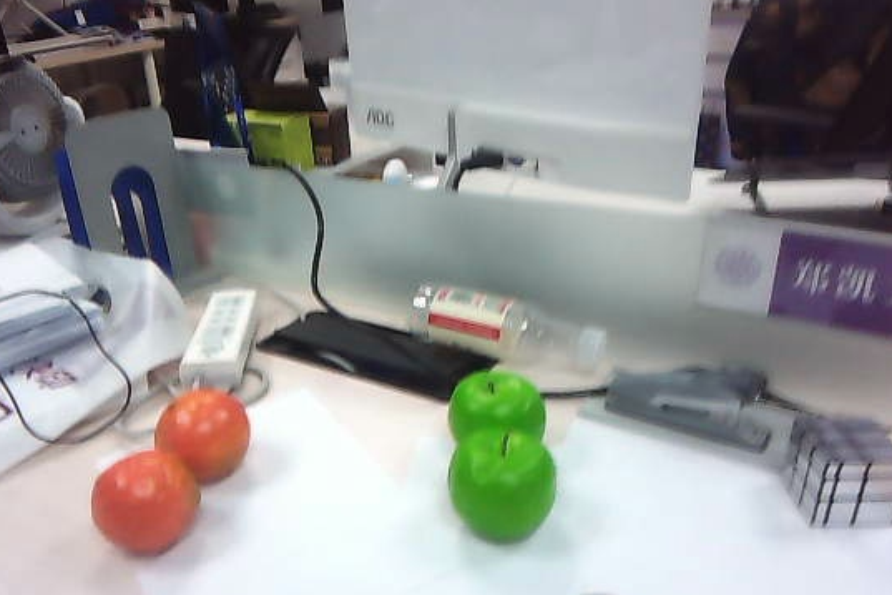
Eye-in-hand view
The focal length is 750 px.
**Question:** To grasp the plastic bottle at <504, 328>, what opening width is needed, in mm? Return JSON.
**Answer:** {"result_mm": 61}

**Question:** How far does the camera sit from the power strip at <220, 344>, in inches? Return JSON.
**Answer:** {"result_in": 31.1}

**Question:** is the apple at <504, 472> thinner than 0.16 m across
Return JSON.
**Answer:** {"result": true}

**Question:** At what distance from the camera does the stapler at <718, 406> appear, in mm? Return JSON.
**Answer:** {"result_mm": 638}

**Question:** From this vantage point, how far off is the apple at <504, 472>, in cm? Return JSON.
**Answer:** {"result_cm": 52.9}

